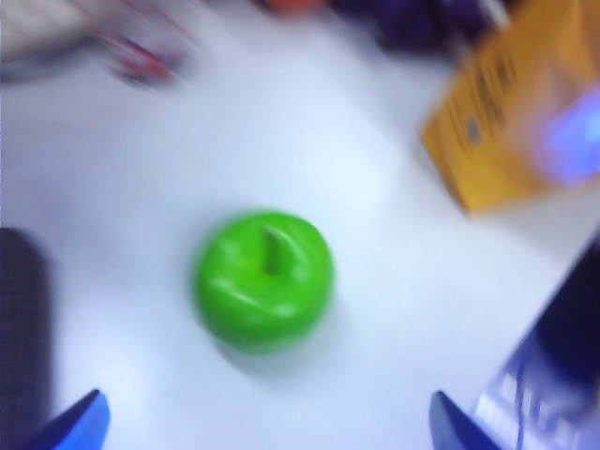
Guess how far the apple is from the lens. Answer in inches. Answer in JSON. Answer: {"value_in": 8.3}
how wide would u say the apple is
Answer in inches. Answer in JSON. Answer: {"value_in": 3.0}
